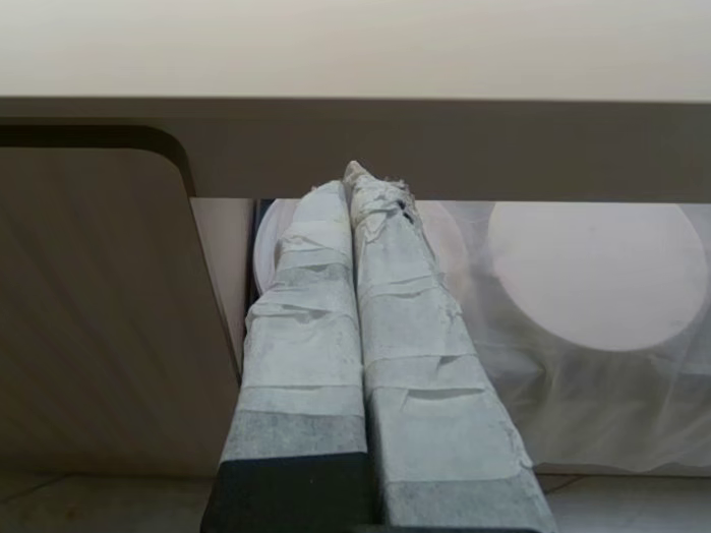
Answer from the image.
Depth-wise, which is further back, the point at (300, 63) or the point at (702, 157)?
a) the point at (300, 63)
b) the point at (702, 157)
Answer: b
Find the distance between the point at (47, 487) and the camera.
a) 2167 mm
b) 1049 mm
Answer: b
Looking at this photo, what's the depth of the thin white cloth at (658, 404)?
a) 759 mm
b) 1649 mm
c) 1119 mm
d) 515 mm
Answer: a
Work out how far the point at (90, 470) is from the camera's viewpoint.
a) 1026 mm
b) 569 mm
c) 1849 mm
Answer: a
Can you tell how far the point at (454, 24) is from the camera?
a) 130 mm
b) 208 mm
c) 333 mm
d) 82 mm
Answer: c
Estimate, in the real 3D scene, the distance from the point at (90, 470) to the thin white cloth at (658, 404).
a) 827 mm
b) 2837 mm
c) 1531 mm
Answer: a
